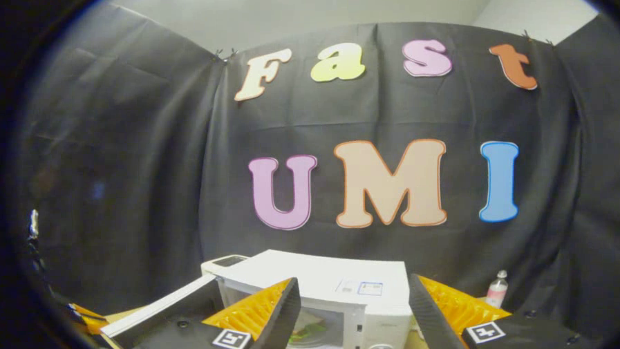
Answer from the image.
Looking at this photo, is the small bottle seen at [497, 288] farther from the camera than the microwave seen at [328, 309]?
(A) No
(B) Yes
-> (B) Yes
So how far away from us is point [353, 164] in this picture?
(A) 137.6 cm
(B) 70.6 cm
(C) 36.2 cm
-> (B) 70.6 cm
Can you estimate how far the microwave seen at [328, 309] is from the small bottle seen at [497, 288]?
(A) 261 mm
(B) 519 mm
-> (B) 519 mm
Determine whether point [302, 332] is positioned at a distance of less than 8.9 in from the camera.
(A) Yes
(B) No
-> (B) No
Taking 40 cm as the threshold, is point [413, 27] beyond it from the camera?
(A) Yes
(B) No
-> (A) Yes
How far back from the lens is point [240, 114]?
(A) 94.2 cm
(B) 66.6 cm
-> (A) 94.2 cm
